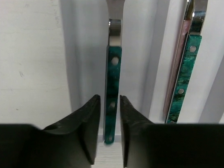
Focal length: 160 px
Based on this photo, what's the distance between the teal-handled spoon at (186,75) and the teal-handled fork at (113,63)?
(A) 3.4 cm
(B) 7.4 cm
(B) 7.4 cm
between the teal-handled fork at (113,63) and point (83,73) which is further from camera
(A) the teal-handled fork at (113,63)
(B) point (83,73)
(B) point (83,73)
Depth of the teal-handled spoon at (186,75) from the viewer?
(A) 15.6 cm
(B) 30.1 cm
(A) 15.6 cm
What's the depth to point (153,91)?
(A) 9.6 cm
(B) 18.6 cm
(B) 18.6 cm
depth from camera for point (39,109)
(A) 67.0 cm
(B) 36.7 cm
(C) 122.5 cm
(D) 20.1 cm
(D) 20.1 cm
